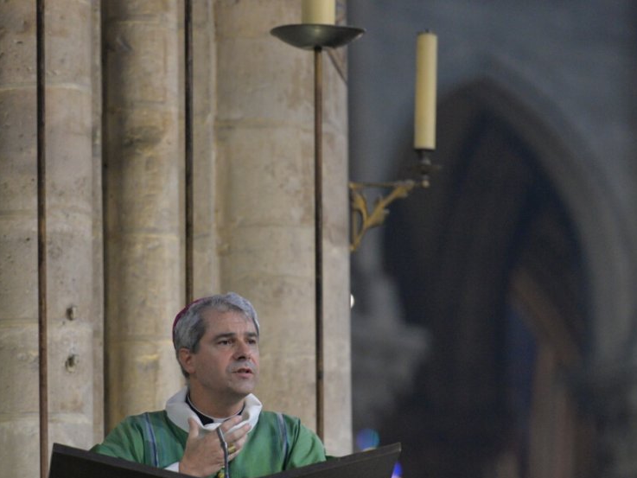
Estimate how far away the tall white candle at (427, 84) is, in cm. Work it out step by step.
Edge pixels: (426, 31), (425, 150)
Real size ~ 39.0 cm
Size in the image = sqrt((426 - 425)**2 + (150 - 31)**2) = 119 px
Focal length ~ 4030 px
Distance from the camera = focal length * real size / size in the image = 4030 * 39.0 / 119 = 1320.8 cm
